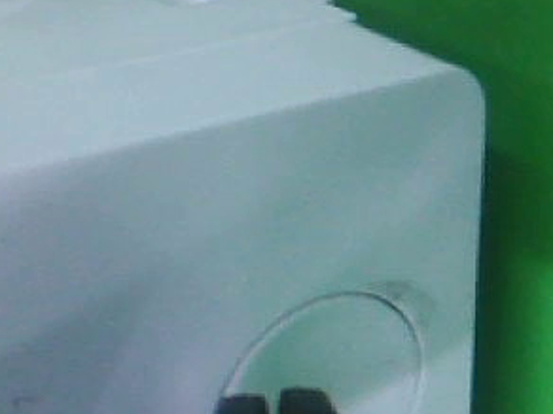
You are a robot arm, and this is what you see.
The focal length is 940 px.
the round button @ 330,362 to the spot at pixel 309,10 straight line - 6.0 cm.
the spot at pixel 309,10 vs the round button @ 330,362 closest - The round button @ 330,362.
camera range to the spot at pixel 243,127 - 11.4 cm.
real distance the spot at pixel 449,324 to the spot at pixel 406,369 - 0.9 cm.
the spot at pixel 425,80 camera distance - 12.5 cm.
